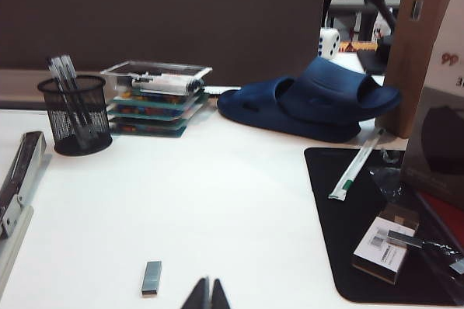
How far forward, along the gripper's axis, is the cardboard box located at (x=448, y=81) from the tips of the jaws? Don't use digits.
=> two hundred ninety-seven millimetres
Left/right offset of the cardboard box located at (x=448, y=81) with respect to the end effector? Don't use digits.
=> right by two hundred eighteen millimetres
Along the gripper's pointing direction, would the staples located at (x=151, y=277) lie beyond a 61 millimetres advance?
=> yes
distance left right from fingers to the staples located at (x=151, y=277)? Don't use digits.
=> left by seventy-four millimetres
